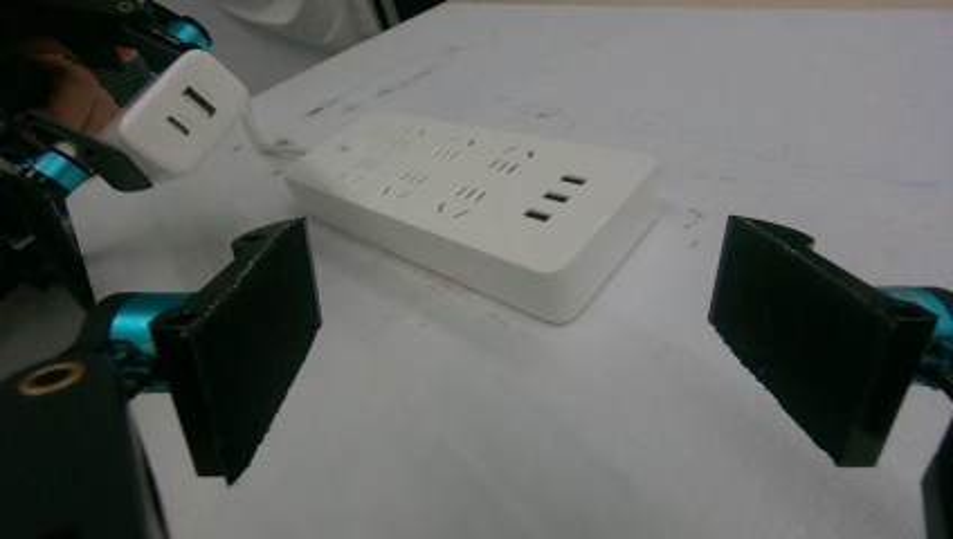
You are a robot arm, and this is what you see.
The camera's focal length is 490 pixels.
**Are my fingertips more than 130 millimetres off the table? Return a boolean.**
False.

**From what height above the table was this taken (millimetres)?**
154 millimetres.

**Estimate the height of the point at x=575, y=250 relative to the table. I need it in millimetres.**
30 millimetres.

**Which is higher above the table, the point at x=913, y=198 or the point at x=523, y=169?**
The point at x=523, y=169.

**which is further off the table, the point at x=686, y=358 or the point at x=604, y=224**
The point at x=604, y=224.

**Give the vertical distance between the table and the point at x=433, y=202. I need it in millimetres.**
30 millimetres.

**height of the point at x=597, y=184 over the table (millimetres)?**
31 millimetres.

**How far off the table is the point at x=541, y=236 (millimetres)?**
30 millimetres.

